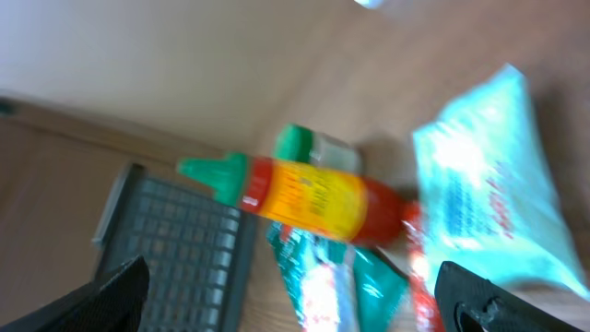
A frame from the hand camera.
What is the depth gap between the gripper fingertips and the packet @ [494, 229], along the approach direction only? Counting only the direction the gripper points, the packet @ [494, 229] is ahead of the jaw tips by 50 millimetres.
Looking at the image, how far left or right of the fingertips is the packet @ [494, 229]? I need to move sideways to line up with the packet @ [494, 229], and the move is 101 millimetres to the right.
